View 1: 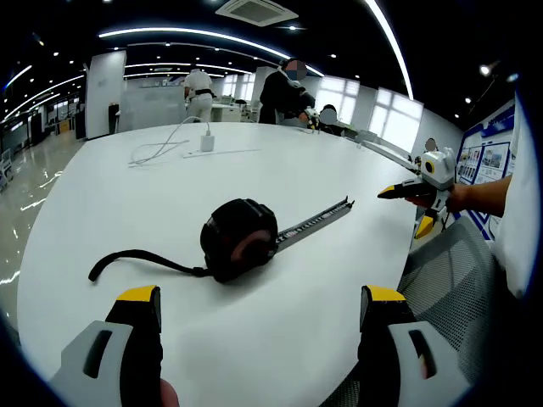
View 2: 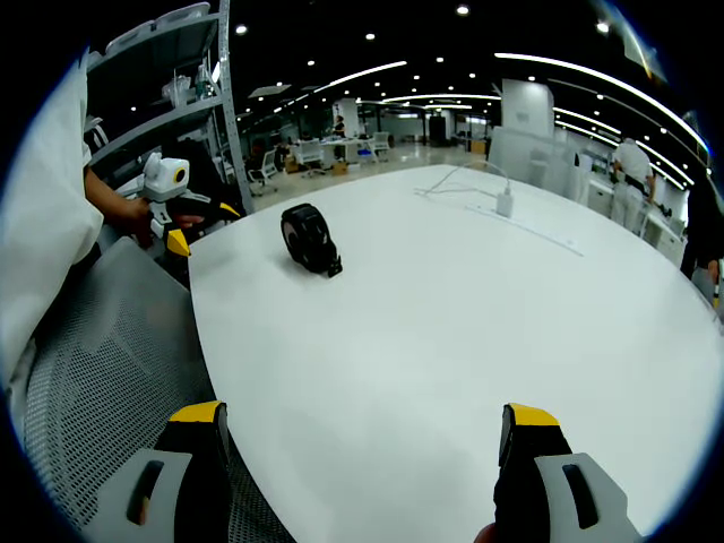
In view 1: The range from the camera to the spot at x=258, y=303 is eighteen centimetres.
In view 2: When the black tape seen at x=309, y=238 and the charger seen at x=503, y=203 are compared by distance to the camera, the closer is the black tape.
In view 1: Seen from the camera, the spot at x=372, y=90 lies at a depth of three hundred eighty-eight centimetres.
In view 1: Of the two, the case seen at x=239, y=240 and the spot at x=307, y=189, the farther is the spot at x=307, y=189.
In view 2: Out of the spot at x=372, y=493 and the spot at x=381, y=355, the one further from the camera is the spot at x=381, y=355.
